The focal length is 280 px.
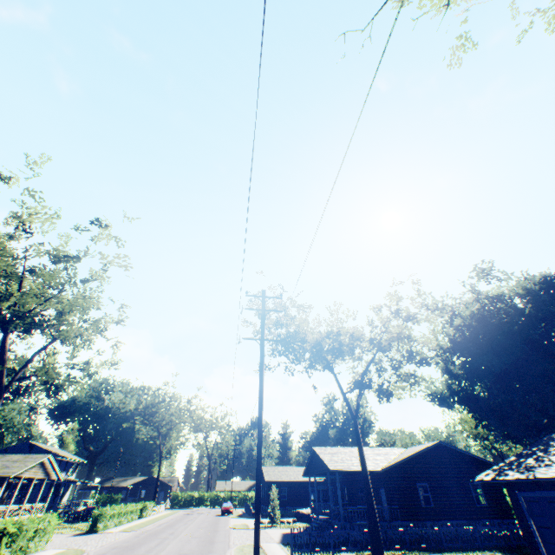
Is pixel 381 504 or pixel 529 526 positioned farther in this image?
pixel 381 504

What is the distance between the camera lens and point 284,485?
45875 mm

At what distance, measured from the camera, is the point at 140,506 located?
126 ft

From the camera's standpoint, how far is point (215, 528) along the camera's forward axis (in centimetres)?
2903

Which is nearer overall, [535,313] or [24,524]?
[24,524]

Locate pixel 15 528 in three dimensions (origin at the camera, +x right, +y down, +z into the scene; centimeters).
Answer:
(-1446, 1384, 1530)

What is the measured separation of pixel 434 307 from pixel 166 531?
137 feet

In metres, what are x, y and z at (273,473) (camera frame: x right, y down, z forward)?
(-0.68, 33.89, 48.09)

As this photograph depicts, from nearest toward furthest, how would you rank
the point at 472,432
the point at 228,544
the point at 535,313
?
the point at 228,544 < the point at 535,313 < the point at 472,432

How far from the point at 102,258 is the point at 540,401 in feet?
153

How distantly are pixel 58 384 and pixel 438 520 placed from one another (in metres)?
32.4

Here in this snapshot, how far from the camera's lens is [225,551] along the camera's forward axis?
18.0 meters

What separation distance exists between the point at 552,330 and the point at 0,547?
50963 millimetres

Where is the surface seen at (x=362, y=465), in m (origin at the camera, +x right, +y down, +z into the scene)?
(5.65, 12.55, 18.55)

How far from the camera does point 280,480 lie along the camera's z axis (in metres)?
45.2

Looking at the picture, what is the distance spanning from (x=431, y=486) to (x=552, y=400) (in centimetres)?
2043

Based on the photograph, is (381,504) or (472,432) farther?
(472,432)

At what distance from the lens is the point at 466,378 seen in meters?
34.8

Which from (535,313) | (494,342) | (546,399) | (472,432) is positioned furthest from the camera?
(472,432)

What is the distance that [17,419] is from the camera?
173 feet

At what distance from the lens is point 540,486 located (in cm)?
1262

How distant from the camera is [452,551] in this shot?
1764 cm

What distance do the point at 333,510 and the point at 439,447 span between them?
11.3 metres
